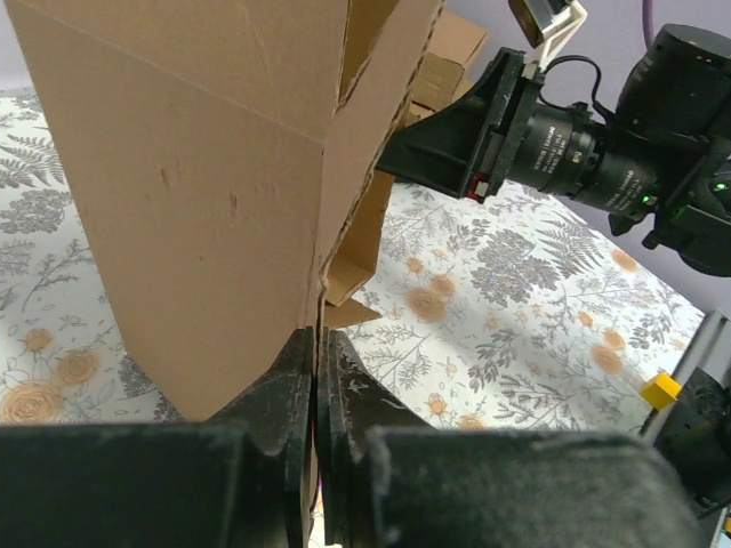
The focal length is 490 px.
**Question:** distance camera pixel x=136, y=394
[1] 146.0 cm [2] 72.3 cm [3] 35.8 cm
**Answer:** 3

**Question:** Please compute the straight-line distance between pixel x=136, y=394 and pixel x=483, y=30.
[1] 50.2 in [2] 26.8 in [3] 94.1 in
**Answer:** 2

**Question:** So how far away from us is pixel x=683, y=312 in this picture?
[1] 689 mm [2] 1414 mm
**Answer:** 1

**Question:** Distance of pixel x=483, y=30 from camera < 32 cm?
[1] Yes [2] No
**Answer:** 2

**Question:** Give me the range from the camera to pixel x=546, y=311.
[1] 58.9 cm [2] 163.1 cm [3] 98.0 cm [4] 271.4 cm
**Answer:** 1

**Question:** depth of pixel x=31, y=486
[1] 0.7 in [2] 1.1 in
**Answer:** 2

